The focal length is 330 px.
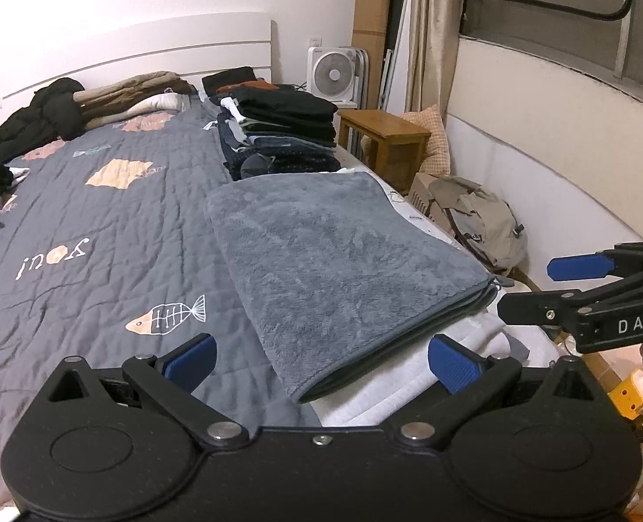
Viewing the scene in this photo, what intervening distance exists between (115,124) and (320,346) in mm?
1382

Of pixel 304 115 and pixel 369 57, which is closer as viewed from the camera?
pixel 304 115

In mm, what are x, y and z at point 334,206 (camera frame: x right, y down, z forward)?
(17, -75, 446)

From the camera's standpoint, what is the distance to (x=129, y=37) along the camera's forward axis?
1259 mm

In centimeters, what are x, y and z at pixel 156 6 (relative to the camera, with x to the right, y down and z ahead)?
(-90.4, -138.3, 121.7)

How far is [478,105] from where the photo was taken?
1.137 metres

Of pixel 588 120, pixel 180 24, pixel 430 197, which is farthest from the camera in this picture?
pixel 180 24

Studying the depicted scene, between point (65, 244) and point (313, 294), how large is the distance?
54.1 cm

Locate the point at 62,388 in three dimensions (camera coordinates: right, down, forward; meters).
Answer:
(-0.075, 0.037, 0.067)

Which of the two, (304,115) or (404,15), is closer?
(304,115)

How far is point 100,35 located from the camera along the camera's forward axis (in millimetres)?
1184

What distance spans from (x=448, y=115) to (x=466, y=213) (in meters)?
0.579

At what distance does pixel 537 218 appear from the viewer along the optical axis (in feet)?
3.323

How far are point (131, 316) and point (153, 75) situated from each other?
143.4 centimetres

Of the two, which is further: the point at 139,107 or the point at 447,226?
the point at 139,107

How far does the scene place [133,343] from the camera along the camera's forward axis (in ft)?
1.187

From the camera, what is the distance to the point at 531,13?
29.97 inches

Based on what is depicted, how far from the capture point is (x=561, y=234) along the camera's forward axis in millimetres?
925

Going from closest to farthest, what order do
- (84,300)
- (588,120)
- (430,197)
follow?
(84,300) → (588,120) → (430,197)

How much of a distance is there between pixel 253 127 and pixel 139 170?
331 mm

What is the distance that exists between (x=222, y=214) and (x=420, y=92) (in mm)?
1305

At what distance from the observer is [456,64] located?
3.831 feet

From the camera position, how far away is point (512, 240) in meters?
0.982
